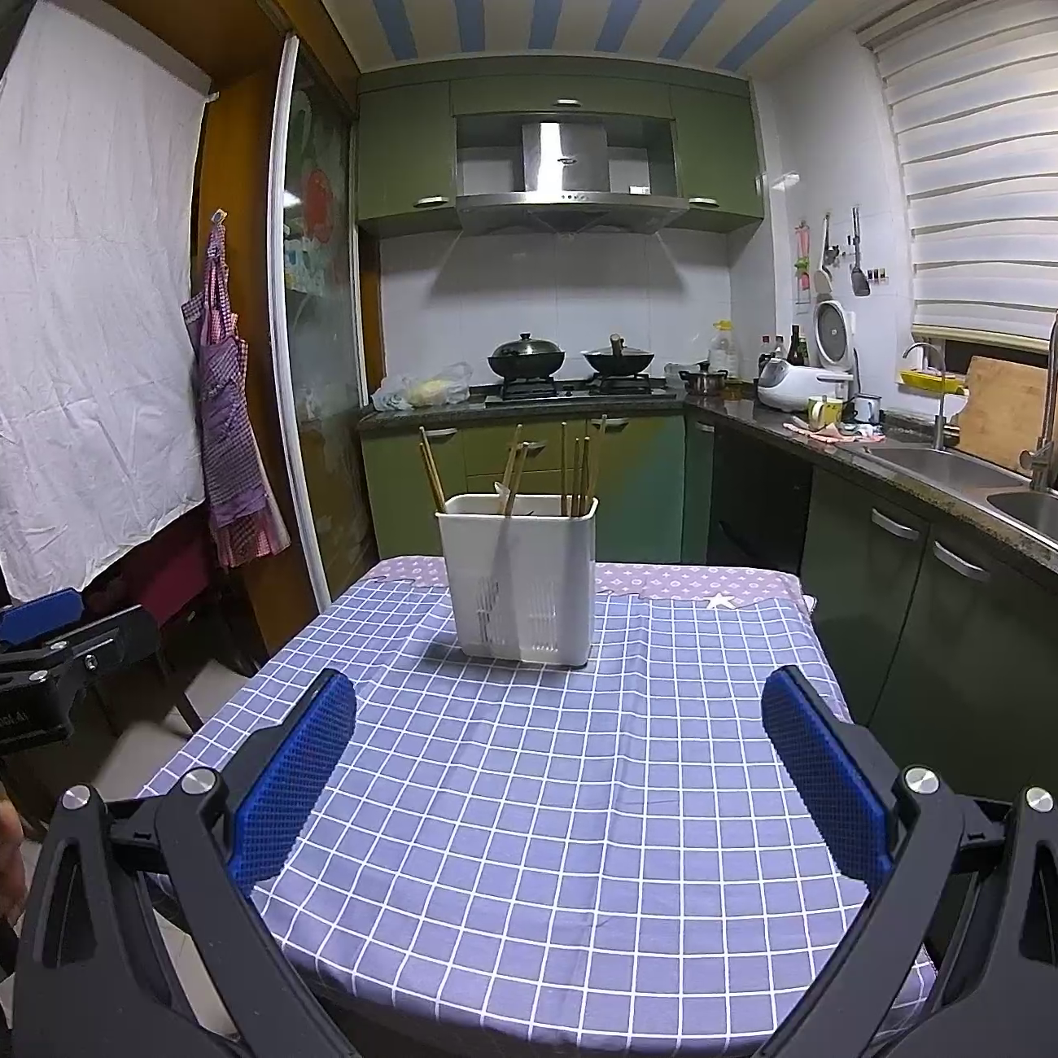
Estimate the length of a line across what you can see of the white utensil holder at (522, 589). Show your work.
Actual size: about 14.1 cm
Edges: (447, 577), (594, 581)
Size in the image = sqrt((594 - 447)^2 + (581 - 577)^2) = 147 px
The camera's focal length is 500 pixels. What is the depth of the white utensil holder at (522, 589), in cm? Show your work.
Depth = focal length * actual size / size in the image = 500 * 14.1 / 147 = 48.0 cm
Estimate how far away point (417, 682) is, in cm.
47.3
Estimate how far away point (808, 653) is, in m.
0.475
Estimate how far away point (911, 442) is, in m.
1.112
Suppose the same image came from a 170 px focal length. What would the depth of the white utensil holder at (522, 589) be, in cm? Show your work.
Depth = focal length * actual size / size in the image = 170 * 14.1 / 147 = 16.3 cm
